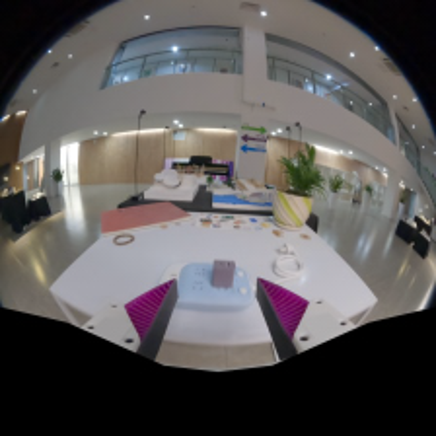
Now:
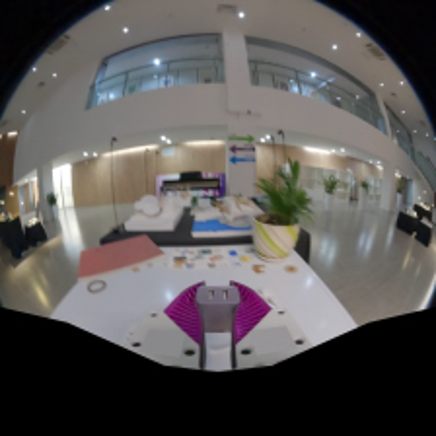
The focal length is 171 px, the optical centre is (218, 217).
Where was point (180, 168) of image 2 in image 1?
[189, 152]
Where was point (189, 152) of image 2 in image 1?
[199, 138]
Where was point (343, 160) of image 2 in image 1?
[350, 163]
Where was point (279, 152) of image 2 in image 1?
[288, 147]
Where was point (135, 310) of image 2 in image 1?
[169, 257]
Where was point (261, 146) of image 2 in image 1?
[272, 140]
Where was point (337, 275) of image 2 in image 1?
hidden
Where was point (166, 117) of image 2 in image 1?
[181, 102]
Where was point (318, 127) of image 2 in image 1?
[329, 127]
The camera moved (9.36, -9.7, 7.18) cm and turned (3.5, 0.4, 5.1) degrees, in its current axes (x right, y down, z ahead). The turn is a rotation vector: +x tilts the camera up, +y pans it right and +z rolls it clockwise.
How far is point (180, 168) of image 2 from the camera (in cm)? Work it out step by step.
In image 1: (189, 152)
Lens distortion: small
Without the rotation = (189, 152) rotated by (-3.5, -0.4, -5.1) degrees = (183, 166)
Shift in x = 183 - 180 = 3 px, too small to triangulate
Depth ~ 550.1 cm
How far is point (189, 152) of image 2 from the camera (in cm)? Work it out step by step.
In image 1: (199, 138)
Lens distortion: too large to triangulate
Depth ~ 537.4 cm
